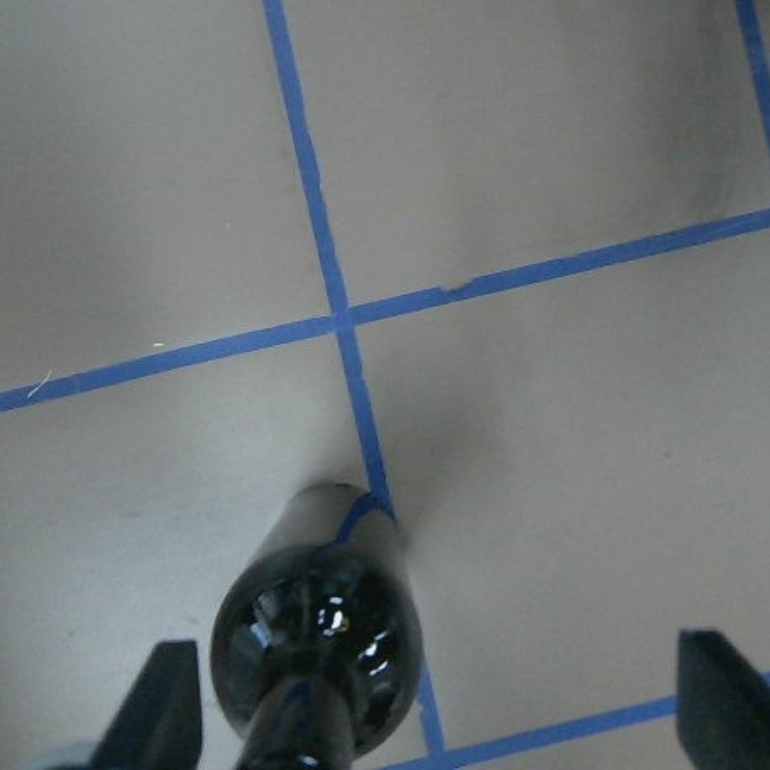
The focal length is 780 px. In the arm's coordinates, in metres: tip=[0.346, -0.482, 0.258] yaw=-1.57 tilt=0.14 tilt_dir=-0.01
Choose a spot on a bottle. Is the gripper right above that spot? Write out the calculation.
Bottle: at (315, 643)
Spot straight below the gripper: (399, 497)
Offset right in the picture ≈ -0.031 m
Offset up in the picture ≈ -0.022 m
Picture right, in the arm's axes = (cos(yaw), sin(yaw)) = (cos(-1.57), sin(-1.57)) = (0.001, -1.000)
Picture up, in the arm's axes = (-sin(yaw), cos(yaw)) = (1.000, 0.001)
Move = offset right × picture right + offset up × picture up = -0.031 × (0.001, -1.000) + (-0.022) × (1.000, 0.001) = (-0.022, 0.031) m
Target = tip + move = (0.346, -0.482) + (-0.022, 0.031) = (0.324, -0.451) m
Length of the move = √((-0.022)² + 0.031²) = 0.038 m
Lined up (within 0.02 m)? 0.038 ≥ 0.02, so no
